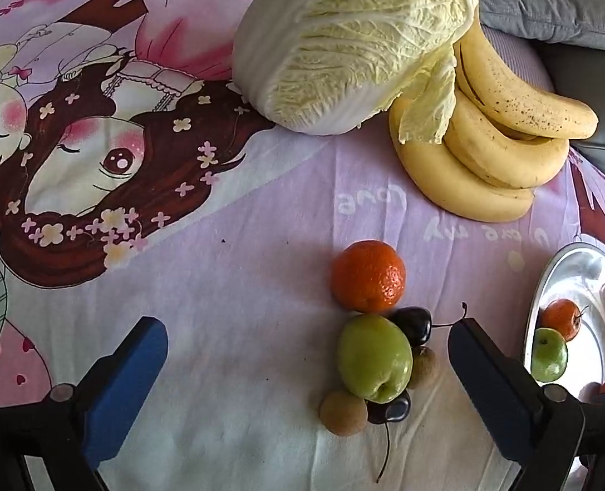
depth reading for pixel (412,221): 223 millimetres.
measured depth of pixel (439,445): 168 millimetres.
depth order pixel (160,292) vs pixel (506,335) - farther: Pixel (506,335).
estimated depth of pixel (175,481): 130 millimetres.
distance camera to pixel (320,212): 205 millimetres.
